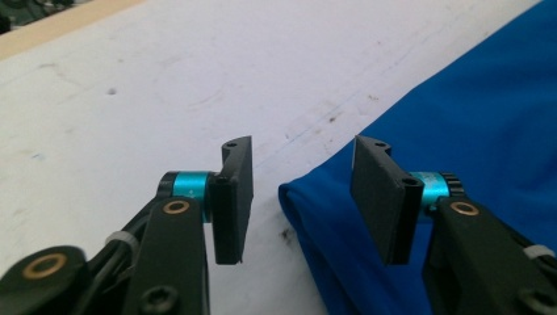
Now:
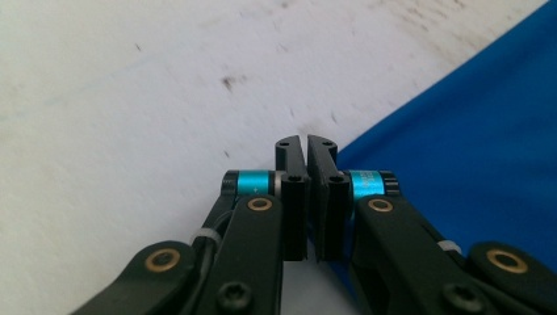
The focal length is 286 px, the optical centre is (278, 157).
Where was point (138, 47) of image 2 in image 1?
hidden
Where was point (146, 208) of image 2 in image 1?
out of view
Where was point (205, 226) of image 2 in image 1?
on the gripper
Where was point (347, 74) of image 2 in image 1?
hidden
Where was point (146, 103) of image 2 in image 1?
hidden
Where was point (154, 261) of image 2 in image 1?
on the gripper
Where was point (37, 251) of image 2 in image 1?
out of view
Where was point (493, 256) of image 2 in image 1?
on the gripper
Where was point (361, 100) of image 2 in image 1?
hidden
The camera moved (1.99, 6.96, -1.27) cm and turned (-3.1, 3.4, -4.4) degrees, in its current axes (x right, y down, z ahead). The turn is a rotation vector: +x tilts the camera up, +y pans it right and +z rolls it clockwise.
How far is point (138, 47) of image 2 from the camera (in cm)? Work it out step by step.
In image 1: hidden, so can't triangulate
Estimated depth ≈ 16.2 cm
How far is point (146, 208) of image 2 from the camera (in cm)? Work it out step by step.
In image 1: out of view, so can't triangulate
Estimated depth ≈ 11.6 cm
